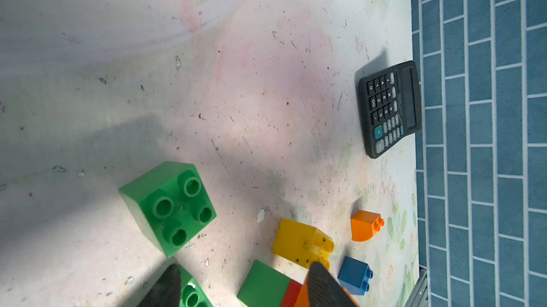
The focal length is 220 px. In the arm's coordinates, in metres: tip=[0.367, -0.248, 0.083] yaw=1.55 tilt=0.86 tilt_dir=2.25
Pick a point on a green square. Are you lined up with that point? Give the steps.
Green square: at (172, 208)
Spot straight below the gripper: (174, 225)
Gap right in the picture ~ -0.020 m
Gap up in the picture ~ 0.022 m
Picture right, in the arm's axes = (cos(yaw), sin(yaw)) = (cos(1.55), sin(1.55)) = (0.021, 1.000)
Picture up, in the arm's axes = (-sin(yaw), cos(yaw)) = (-1.000, 0.021)
Move = gap right * picture right + gap up * picture up = -0.020 * (0.021, 1.000) + 0.022 * (-1.000, 0.021) = (-0.022, -0.020) m
New position = tip + move = (0.367, -0.248) + (-0.022, -0.020) = (0.345, -0.268) m
Distance to move = sqrt((-0.022)**2 + (-0.020)**2) = 0.030 m
Lined up (within 0.02 m)? 0.030 >= 0.02, so no
